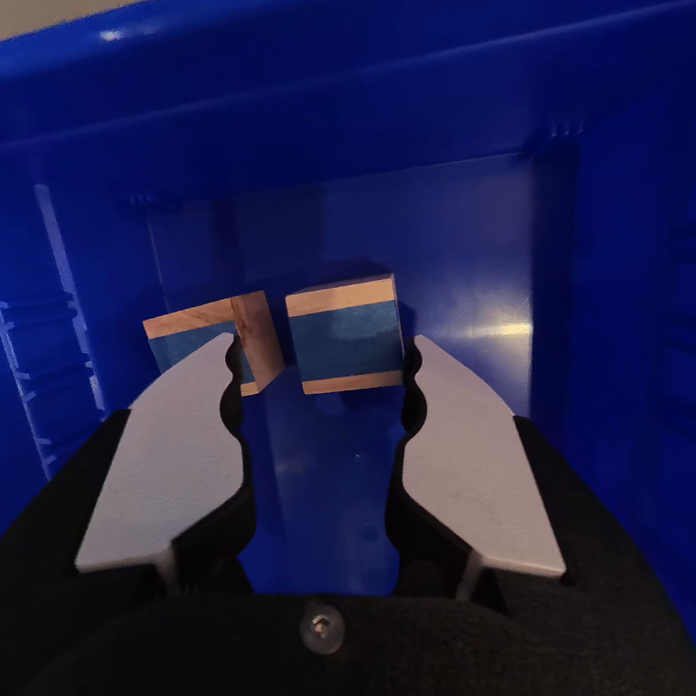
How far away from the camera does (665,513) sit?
0.119 m

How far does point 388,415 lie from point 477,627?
0.443 ft

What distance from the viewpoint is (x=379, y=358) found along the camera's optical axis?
0.139 meters

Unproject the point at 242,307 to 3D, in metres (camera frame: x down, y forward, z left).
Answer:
(-0.015, 0.150, 0.043)

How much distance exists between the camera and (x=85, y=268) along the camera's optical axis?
141 mm

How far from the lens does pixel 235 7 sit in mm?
65

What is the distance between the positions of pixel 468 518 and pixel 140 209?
0.182m

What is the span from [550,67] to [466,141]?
1.72 inches

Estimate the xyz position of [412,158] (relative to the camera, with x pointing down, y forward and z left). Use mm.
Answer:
(-71, 148, -23)

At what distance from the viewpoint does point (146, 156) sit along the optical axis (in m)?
0.117

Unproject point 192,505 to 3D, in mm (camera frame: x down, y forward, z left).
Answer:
(28, 66, 28)

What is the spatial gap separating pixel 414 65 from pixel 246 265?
0.365 ft

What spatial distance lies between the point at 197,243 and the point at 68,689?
0.166 meters

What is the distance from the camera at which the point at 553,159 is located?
15.3 cm

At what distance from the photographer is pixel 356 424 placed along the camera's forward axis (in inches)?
7.40

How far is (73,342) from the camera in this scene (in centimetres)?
13.7

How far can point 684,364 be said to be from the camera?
11.0 cm
